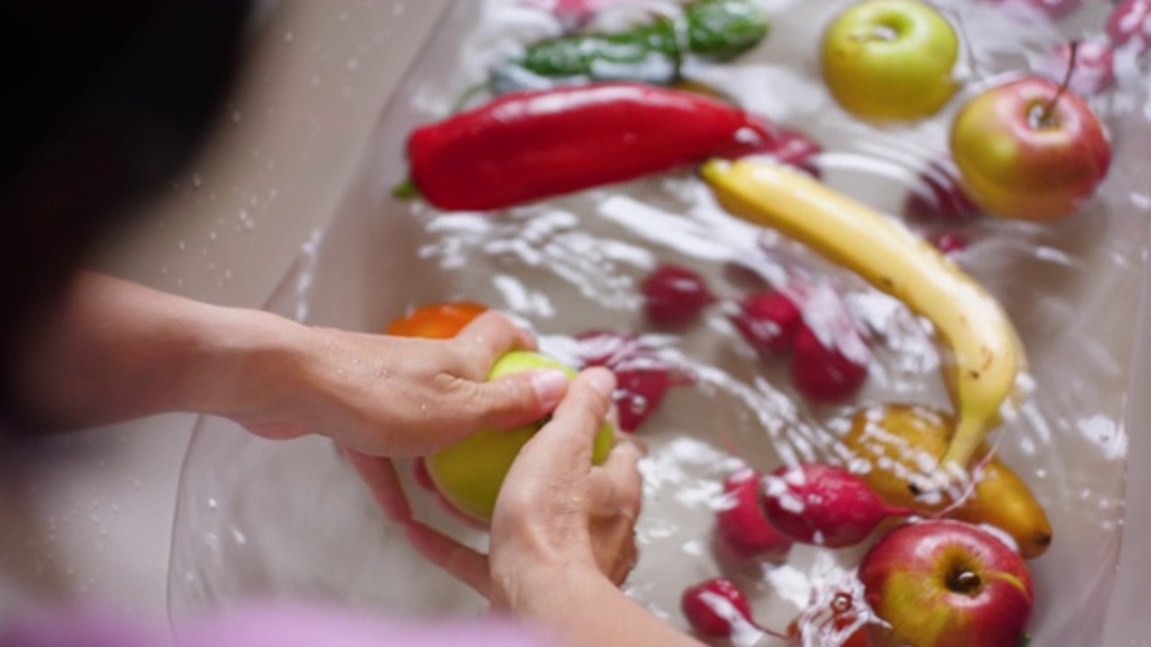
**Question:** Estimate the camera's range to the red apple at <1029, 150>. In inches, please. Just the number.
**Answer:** 37.1

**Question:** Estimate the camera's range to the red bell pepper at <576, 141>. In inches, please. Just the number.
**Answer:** 39.1

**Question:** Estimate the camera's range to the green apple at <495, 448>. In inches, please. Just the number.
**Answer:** 33.7

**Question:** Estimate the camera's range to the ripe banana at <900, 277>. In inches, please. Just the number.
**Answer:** 36.9

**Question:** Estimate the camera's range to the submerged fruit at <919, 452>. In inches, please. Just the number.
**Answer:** 35.5

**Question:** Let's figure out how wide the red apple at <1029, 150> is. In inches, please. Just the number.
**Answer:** 3.0

